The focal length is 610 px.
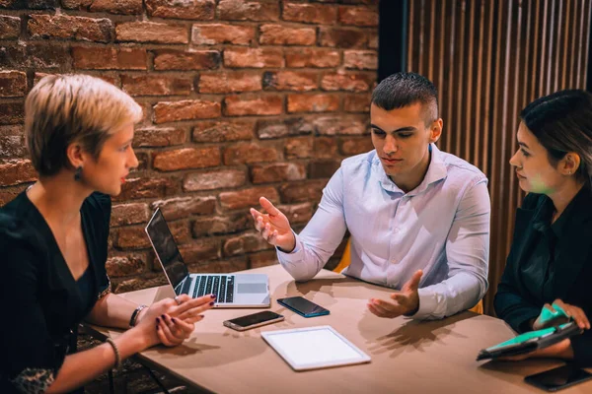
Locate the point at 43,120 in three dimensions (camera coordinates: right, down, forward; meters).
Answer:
(-0.58, -0.18, 1.41)

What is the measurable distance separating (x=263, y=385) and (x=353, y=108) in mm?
1935

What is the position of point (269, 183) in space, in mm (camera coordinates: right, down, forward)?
(-121, -62, 2844)

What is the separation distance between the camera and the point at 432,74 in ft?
10.1

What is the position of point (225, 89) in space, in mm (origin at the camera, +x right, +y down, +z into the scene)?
(-303, -465, 2637)

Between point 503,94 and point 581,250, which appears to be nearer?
point 581,250

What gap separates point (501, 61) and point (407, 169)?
4.87 feet

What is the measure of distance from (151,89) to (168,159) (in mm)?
290

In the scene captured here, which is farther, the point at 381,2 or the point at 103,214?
the point at 381,2

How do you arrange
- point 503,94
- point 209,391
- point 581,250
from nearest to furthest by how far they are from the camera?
point 209,391 → point 581,250 → point 503,94

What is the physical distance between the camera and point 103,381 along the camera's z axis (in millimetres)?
2459

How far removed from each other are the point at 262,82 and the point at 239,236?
707mm

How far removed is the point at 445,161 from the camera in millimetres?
2119

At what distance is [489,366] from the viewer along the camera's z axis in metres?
1.44

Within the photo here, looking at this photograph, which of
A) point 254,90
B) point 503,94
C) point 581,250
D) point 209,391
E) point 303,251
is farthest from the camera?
point 503,94

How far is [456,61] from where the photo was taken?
309cm

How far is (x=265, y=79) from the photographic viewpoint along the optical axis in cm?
275

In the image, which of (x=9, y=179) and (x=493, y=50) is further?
(x=493, y=50)

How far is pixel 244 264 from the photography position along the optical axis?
2824 mm

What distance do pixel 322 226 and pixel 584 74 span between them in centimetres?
214

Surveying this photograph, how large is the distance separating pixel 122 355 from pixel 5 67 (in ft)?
3.94

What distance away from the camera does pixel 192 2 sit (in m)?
2.50

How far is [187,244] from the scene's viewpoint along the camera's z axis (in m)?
2.63
